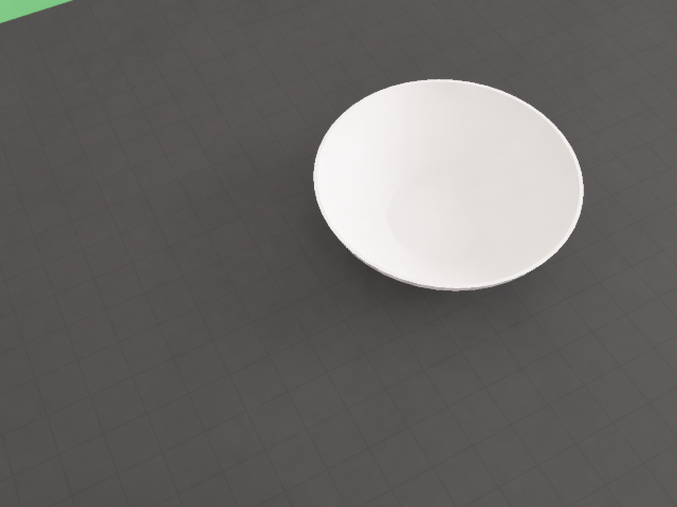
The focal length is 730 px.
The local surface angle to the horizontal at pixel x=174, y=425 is 0 degrees.
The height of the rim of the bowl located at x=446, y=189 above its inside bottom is 1.4 in.
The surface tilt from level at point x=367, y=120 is 53 degrees.
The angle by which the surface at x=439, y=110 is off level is 48 degrees.
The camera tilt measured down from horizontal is 57 degrees.
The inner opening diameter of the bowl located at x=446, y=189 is 5.0 in.
